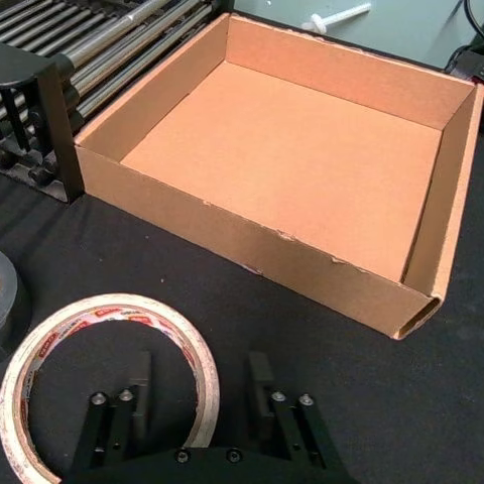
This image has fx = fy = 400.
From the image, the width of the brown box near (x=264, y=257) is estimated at 203 millimetres.
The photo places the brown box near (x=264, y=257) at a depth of 206 millimetres.
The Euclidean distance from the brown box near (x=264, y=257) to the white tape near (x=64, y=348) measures 109 millimetres.
